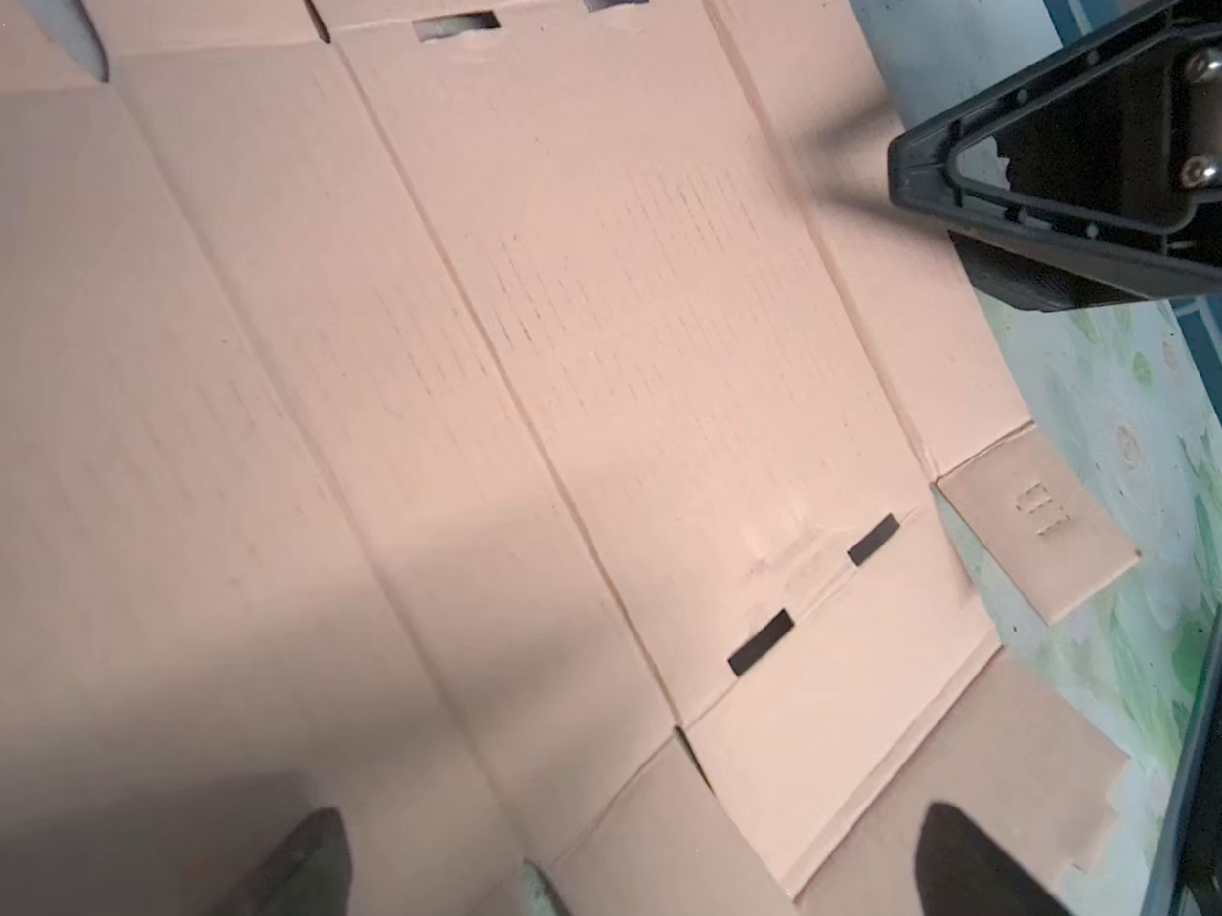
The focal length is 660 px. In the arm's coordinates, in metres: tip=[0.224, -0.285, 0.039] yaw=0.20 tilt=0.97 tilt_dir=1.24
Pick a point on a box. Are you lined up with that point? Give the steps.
Box: pixel (355, 405)
Going straight down, the gripper lands at: (522, 813)
Gap right in the image ≈ -0.036 m
Gap up in the image ≈ 0.064 m
Image right, in the arm's axes = (cos(yaw), sin(yaw)) = (cos(0.20), sin(0.20)) = (0.980, 0.199)
Image up, in the arm's axes = (-sin(yaw), cos(yaw)) = (-0.199, 0.980)
Move = gap right * image right + gap up * image up = -0.036 * (0.980, 0.199) + 0.064 * (-0.199, 0.980) = (-0.048, 0.056) m
New position = tip + move = (0.224, -0.285) + (-0.048, 0.056) = (0.176, -0.229) m
Distance to move = sqrt((-0.048)^2 + 0.056^2) = 0.074 m
Lined up (within 0.02 m)? 0.074 >= 0.02, so no
